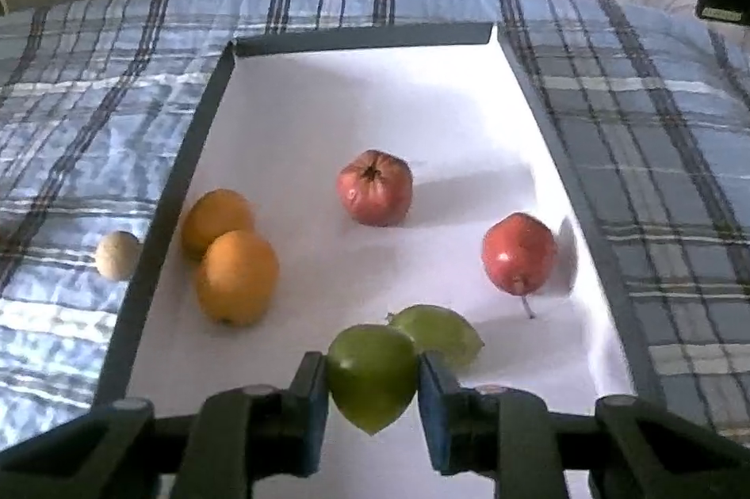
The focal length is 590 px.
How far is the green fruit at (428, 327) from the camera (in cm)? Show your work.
Actual span ≈ 3.1 cm
Edges: (400, 311), (477, 355)
Apparent span = √((477 − 400)² + (355 − 311)²) = 89 px
Distance = focal length × actual span ÷ apparent span = 590 × 3.1 ÷ 89 = 20.6 cm
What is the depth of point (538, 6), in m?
0.44
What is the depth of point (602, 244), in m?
0.21
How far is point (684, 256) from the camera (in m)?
0.25
